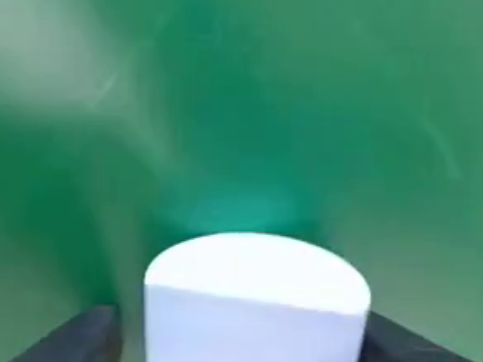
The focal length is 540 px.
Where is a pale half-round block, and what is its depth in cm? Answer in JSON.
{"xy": [255, 329], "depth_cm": 8.7}
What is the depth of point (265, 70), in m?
0.093
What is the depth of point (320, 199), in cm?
10.5
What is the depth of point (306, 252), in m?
0.098
